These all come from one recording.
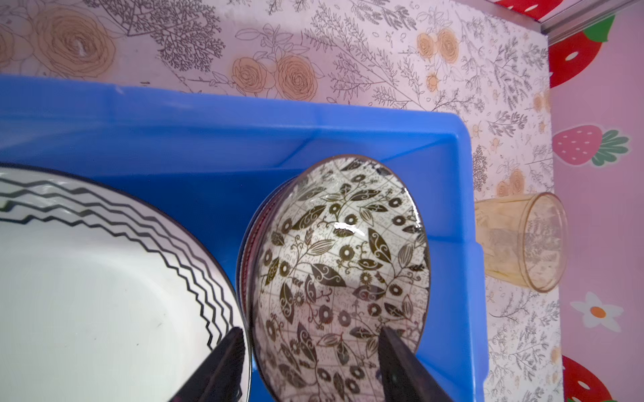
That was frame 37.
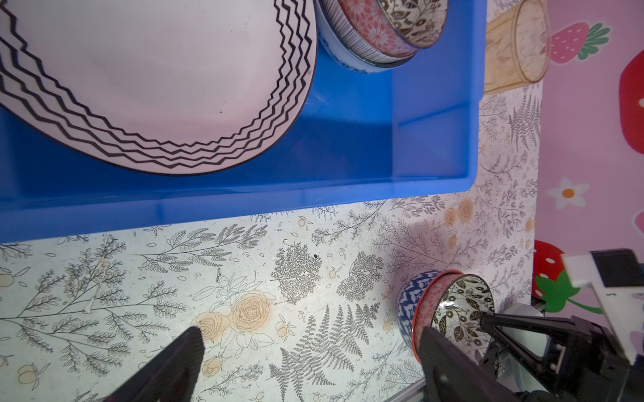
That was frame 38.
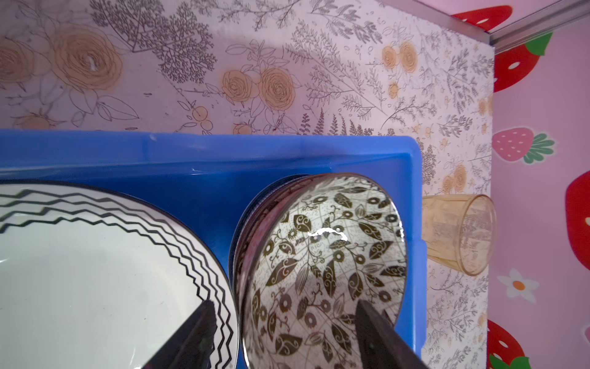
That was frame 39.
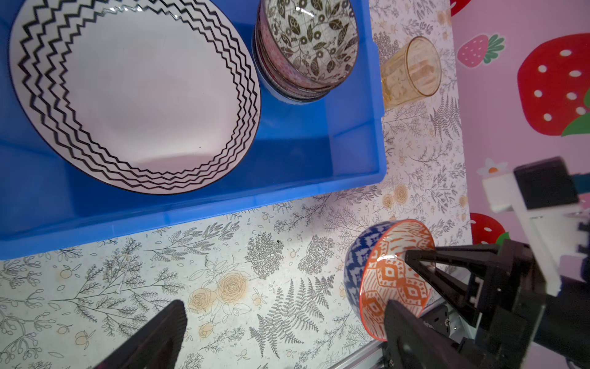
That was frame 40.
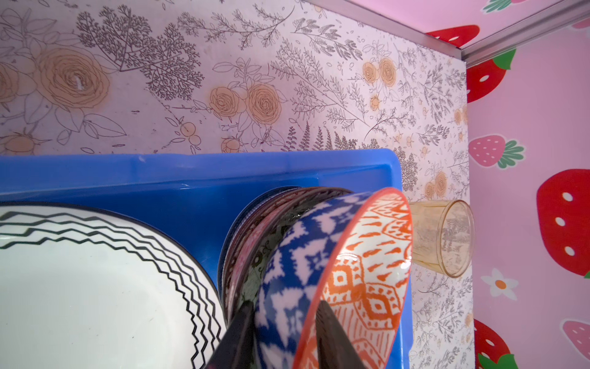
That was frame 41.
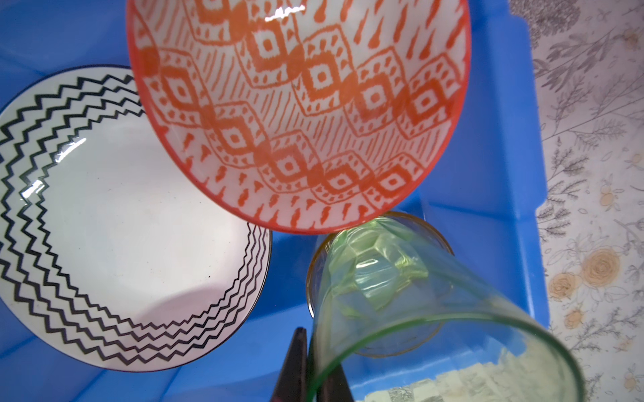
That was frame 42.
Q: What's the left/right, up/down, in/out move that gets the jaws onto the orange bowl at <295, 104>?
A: Left 7 millimeters, up 81 millimeters, forward 75 millimeters.
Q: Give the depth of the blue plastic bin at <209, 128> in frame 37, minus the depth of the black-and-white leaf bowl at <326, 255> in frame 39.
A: -79 millimeters.
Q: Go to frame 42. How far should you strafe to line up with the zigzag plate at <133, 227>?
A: Left 151 millimeters.
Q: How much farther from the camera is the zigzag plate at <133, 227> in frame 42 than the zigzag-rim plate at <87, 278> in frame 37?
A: 67 millimeters.
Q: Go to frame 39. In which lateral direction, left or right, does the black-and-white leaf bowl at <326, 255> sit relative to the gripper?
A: Right.
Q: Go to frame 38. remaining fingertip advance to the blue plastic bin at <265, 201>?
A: 56 millimeters.
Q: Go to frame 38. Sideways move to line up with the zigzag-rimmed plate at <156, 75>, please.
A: Left 111 millimeters.
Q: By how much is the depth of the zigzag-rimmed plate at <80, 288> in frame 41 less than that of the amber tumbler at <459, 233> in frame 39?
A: 71 millimeters.
